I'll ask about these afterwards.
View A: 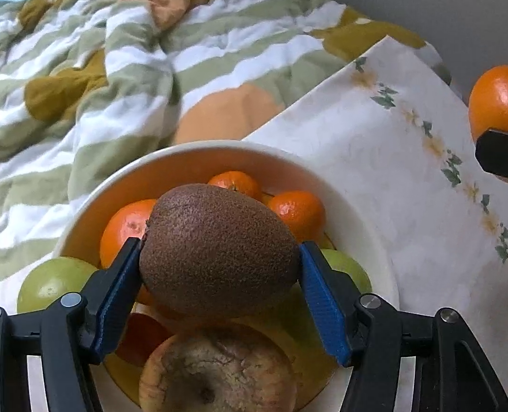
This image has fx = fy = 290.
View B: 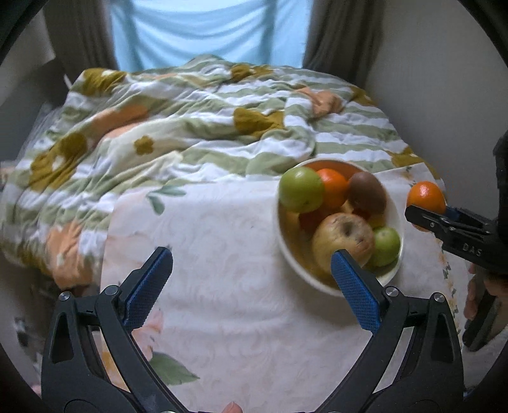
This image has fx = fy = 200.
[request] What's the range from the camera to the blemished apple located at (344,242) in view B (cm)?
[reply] The depth is 17.4 centimetres.
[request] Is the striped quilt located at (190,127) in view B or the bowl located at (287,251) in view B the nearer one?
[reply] Should be the bowl.
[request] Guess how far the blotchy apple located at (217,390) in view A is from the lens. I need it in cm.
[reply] Maybe 9.9 centimetres.
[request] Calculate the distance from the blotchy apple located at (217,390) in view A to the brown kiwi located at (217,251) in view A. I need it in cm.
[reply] My estimate is 5.9 centimetres.
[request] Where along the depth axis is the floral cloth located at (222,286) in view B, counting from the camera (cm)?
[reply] Somewhere near 20.5 centimetres.
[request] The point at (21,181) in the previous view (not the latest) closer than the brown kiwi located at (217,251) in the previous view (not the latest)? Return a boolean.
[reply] false
